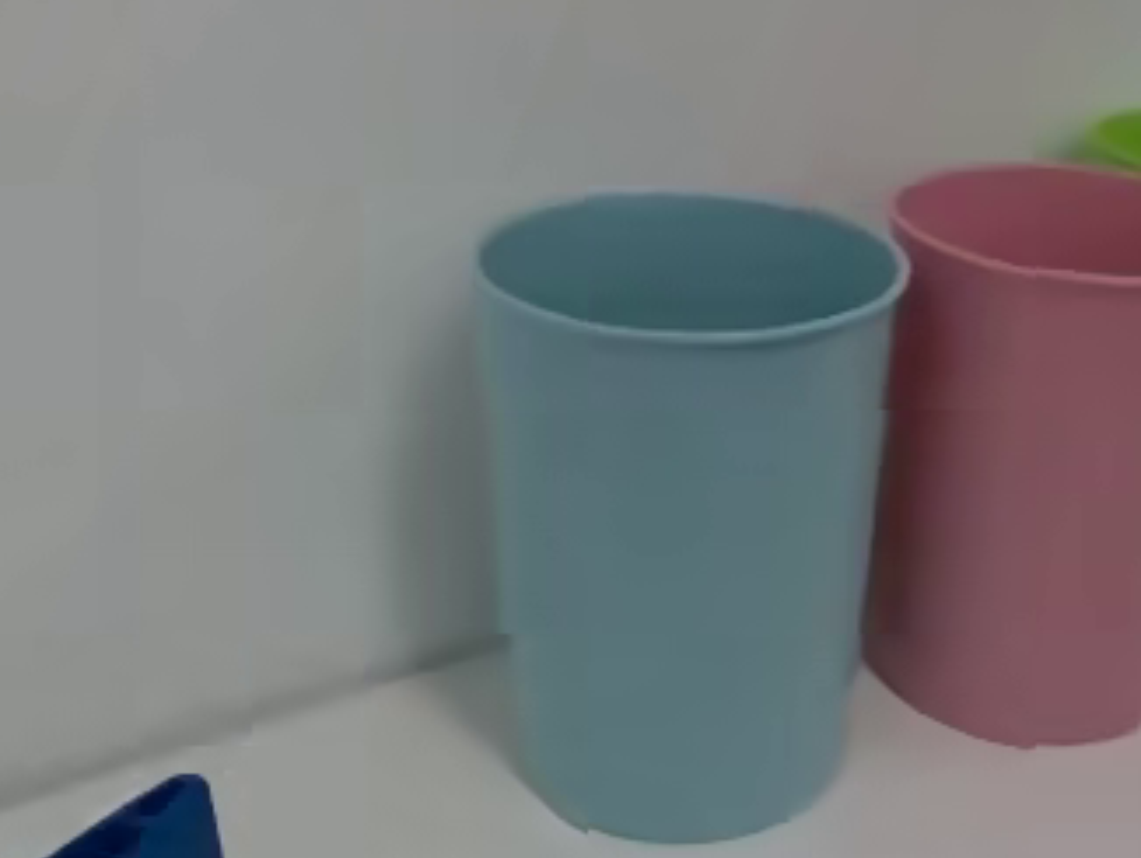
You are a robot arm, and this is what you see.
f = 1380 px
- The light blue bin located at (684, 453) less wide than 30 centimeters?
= Yes
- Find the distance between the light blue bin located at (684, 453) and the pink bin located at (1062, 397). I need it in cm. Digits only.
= 16.2
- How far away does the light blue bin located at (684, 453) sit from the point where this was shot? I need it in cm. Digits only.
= 46.9
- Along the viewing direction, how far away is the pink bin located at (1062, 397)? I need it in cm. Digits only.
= 53.9
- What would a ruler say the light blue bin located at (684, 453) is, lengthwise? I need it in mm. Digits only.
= 265
